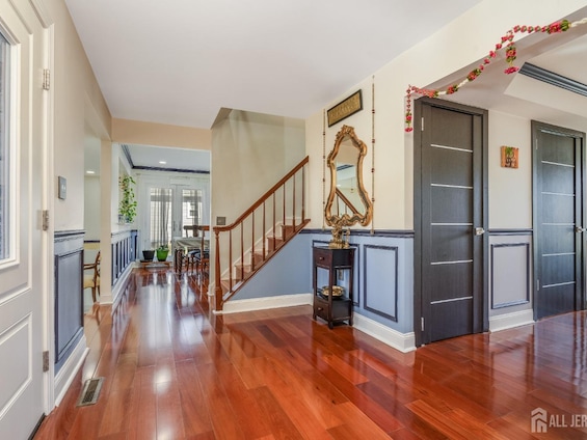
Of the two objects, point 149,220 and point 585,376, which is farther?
point 149,220

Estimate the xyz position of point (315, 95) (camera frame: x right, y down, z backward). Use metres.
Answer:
(0.26, -1.44, -3.62)

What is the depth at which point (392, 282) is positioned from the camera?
2.85m

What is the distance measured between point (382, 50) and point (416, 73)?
35cm

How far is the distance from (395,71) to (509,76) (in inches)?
35.6

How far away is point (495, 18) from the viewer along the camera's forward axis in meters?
1.95

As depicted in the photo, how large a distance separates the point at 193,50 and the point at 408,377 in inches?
122

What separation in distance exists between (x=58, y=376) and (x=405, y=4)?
328 cm

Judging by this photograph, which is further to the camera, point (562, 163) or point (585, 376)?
point (562, 163)

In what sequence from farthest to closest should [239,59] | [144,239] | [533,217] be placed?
[144,239] > [533,217] > [239,59]

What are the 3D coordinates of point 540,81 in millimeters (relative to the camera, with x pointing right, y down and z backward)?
(2328, -1304, -2838)

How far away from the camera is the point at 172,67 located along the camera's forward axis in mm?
3031

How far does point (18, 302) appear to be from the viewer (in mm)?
1545

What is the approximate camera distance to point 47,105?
191 centimetres

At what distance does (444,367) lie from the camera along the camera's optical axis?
232 cm

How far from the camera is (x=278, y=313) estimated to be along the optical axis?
3877 mm

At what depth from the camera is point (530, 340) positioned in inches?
111

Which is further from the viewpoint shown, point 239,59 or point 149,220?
point 149,220

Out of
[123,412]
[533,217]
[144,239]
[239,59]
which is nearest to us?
[123,412]

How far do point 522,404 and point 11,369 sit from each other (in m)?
2.70

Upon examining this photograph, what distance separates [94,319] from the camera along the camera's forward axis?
3.65 metres

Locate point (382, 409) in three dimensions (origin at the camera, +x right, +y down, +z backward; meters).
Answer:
(0.52, 1.11, -1.81)

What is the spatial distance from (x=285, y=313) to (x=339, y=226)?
1.29 meters
